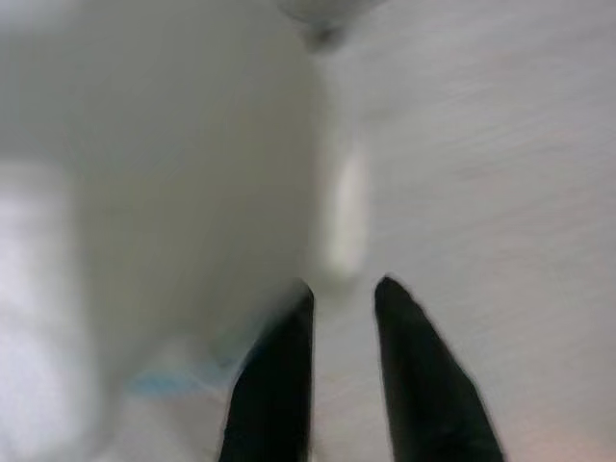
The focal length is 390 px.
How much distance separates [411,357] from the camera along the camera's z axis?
0.074 m

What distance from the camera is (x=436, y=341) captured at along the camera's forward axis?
0.252ft

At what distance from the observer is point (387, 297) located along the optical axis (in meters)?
0.095

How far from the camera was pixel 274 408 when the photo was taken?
0.067 meters

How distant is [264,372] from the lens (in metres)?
0.070
